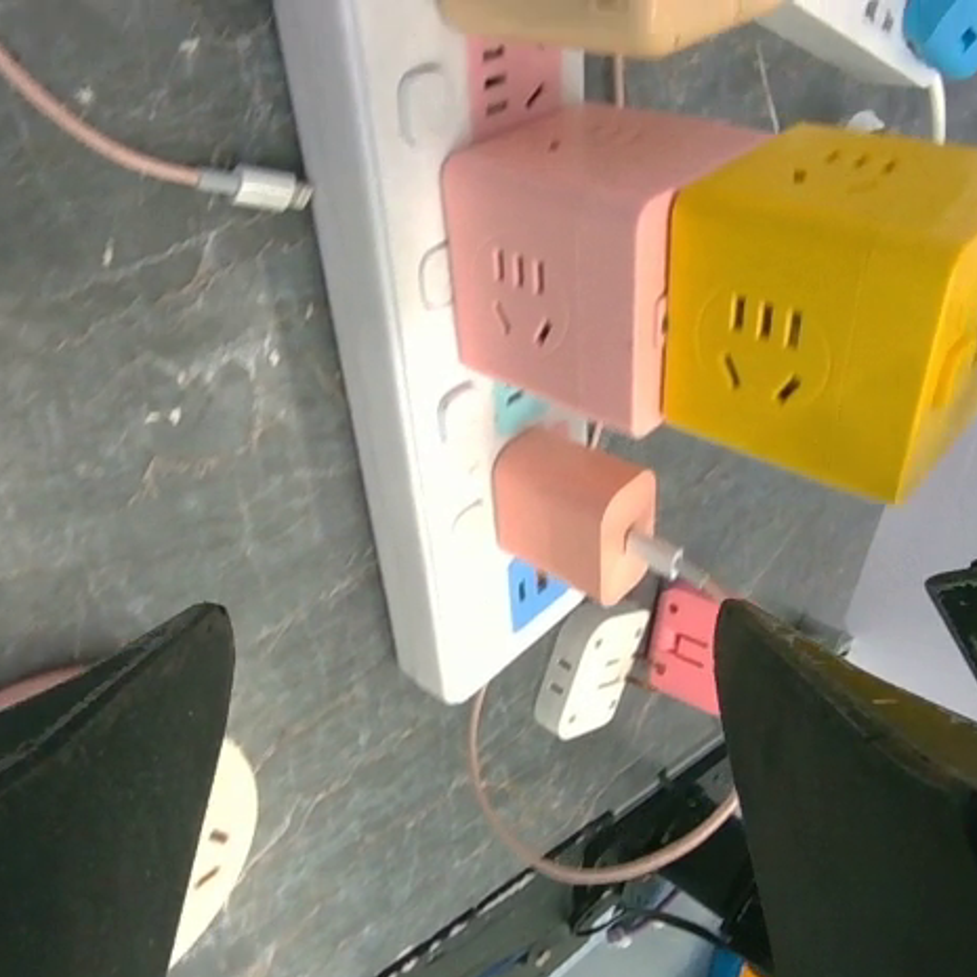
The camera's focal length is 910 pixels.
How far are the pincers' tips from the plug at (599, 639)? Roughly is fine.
28 centimeters.
